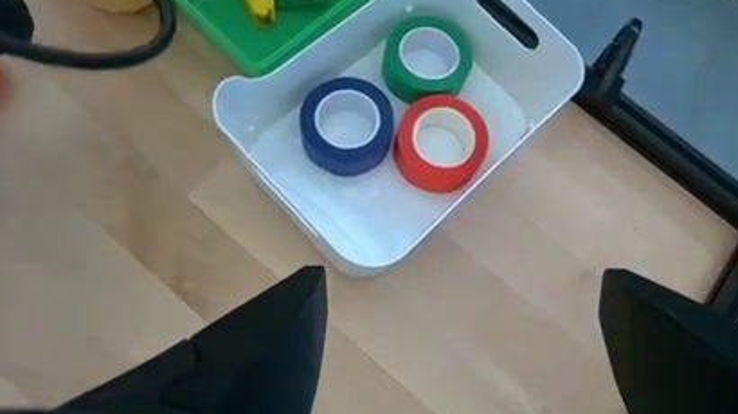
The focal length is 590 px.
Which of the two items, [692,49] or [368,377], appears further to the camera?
[692,49]

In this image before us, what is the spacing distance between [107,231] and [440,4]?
0.868 feet

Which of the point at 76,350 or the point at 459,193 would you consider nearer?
the point at 76,350

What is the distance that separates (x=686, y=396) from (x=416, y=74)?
33.7cm

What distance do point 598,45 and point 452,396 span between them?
133.6 centimetres

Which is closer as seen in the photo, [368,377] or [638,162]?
[368,377]

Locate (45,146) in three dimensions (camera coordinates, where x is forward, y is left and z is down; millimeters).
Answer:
(389, 206, -39)

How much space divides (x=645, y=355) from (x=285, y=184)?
12.62 inches

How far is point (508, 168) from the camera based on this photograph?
0.41 meters

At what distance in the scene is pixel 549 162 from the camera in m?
0.41

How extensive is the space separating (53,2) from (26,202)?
0.15 meters

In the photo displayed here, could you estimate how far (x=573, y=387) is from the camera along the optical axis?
1.199 feet

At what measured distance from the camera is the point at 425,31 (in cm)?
40.5

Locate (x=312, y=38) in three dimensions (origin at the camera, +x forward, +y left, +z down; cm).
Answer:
(37.1, 3.5, -10.7)

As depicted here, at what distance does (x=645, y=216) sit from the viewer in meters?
0.41

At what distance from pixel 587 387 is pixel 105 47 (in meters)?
0.40

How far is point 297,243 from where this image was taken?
38.2 centimetres

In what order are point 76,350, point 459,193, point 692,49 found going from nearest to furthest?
1. point 76,350
2. point 459,193
3. point 692,49

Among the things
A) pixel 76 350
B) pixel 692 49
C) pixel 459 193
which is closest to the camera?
pixel 76 350

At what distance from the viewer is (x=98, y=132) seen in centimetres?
39.5

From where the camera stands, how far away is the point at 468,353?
0.37m

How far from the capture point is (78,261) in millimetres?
369

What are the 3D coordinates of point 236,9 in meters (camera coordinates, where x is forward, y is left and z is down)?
(0.424, 0.094, -0.142)
